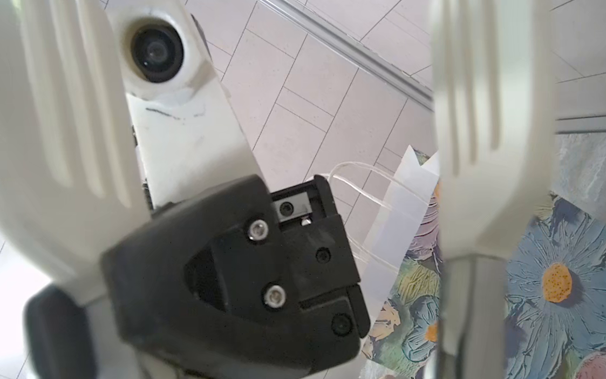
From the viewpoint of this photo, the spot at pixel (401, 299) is 31.9 cm away.
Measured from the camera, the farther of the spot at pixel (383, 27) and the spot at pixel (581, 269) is the spot at pixel (383, 27).
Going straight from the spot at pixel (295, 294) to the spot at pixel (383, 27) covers 64.0 cm.
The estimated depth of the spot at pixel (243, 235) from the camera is 12.6 cm.
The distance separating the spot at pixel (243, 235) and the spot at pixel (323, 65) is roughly 73.5 cm.
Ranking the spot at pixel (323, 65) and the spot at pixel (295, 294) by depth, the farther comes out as the spot at pixel (323, 65).
